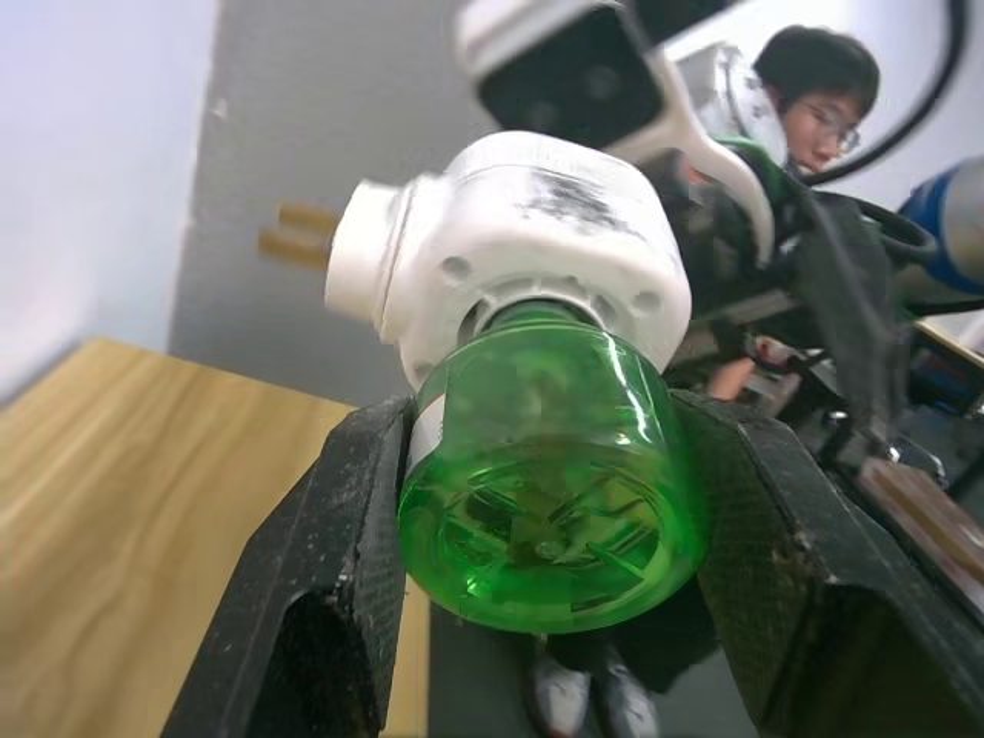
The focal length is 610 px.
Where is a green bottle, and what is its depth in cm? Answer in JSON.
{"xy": [555, 514], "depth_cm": 8.1}
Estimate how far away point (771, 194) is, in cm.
16.9
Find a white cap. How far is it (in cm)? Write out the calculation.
Position in the image: (360, 265)
Opposite edges: (333, 244), (392, 256)
Size in the image = sqrt((392 - 333)^2 + (256 - 244)^2) = 60 px
Actual size ≈ 1.1 cm
Depth = focal length * actual size / size in the image = 610 * 1.1 / 60 = 11.2 cm
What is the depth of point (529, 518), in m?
0.081
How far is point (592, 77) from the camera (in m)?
0.145
